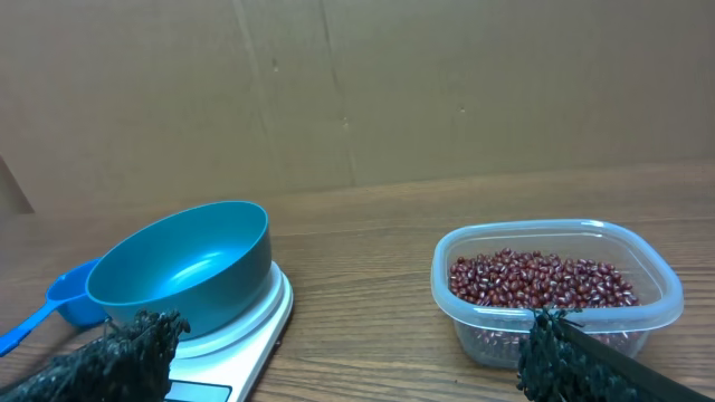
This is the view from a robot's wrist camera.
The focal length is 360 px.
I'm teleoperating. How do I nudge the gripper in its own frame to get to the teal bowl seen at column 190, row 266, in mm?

Left 189 mm / down 169 mm / forward 269 mm

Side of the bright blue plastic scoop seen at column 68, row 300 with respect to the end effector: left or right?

Left

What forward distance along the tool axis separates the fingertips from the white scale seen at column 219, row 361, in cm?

15.0 cm

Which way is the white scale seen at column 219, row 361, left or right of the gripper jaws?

Left

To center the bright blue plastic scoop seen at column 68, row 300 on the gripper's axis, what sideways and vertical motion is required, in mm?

Left 314 mm / down 193 mm

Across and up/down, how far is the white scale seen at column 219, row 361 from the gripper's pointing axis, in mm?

Left 117 mm / down 183 mm

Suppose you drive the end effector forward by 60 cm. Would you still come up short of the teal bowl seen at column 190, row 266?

No

